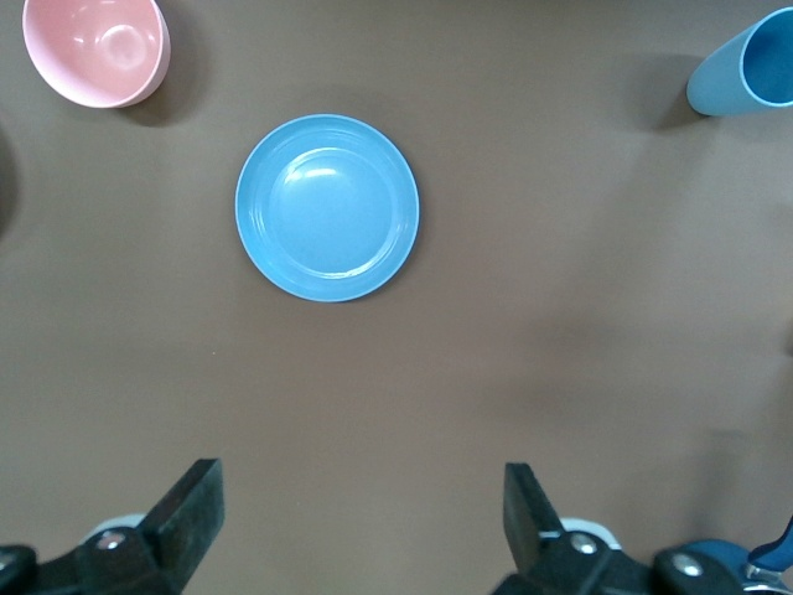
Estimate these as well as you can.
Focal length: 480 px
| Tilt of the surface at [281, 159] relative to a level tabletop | 15 deg |
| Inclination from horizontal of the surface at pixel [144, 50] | 14 deg |
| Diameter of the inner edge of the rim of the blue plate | 19 centimetres |
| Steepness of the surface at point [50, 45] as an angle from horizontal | 64 deg |
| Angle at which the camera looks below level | 79 deg |
